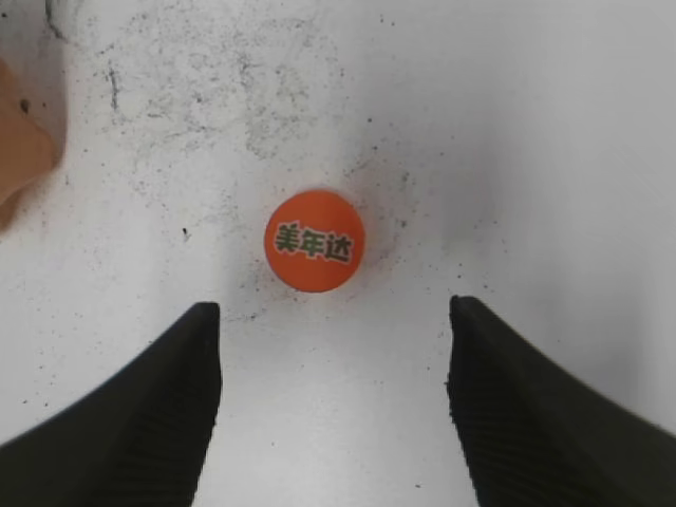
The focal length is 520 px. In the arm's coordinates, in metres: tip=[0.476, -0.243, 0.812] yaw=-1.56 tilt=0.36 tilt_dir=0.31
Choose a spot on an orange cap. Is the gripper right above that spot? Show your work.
Orange cap: at (314, 240)
Spot straight below the gripper: (346, 308)
Offset right in the image ≈ -0.008 m
Offset up in the image ≈ 0.021 m
Image right, in the arm's axes = (cos(yaw), sin(yaw)) = (cos(-1.56), sin(-1.56)) = (0.011, -1.000)
Image up, in the arm's axes = (-sin(yaw), cos(yaw)) = (1.000, 0.011)
Move = offset right * image right + offset up * image up = -0.008 * (0.011, -1.000) + 0.021 * (1.000, 0.011) = (0.021, 0.008) m
Goal = tip + move = (0.476, -0.243) + (0.021, 0.008) = (0.497, -0.235) m
Length of the move = sqrt(0.021^2 + 0.008^2) = 0.022 m
Lined up (within 0.02 m)? 0.022 >= 0.02, so no
